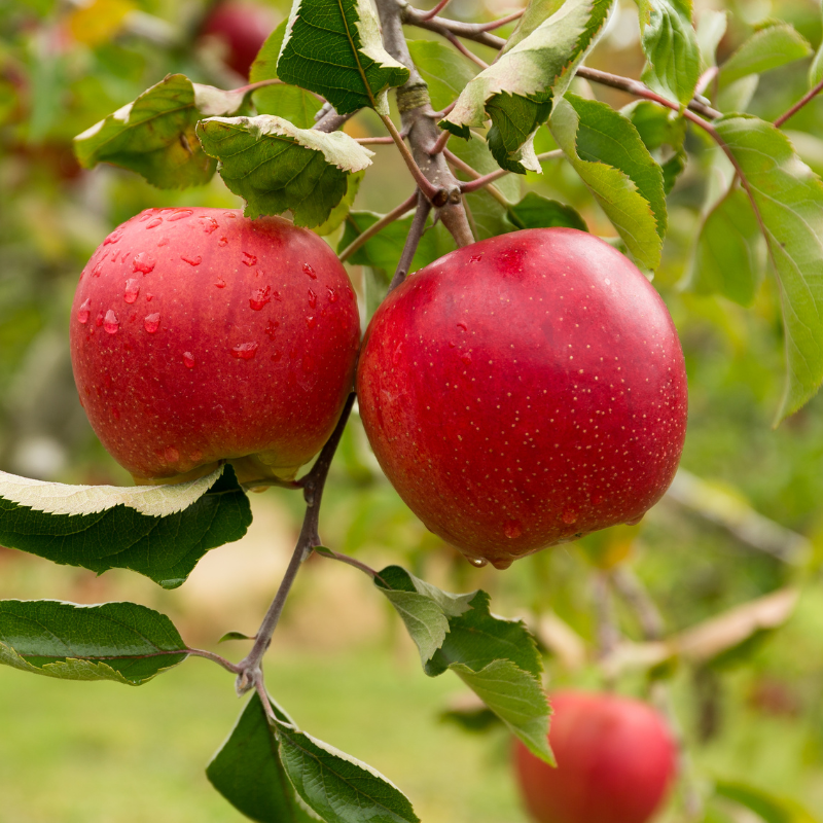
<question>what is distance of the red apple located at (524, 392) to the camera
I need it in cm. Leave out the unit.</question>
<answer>31.0</answer>
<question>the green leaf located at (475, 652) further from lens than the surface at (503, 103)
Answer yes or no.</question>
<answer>yes</answer>
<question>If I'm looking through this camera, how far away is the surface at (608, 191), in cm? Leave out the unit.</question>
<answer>32.3</answer>
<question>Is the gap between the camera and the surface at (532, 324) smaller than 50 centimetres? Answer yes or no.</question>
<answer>yes</answer>
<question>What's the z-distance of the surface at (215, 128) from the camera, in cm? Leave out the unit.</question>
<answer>29.9</answer>
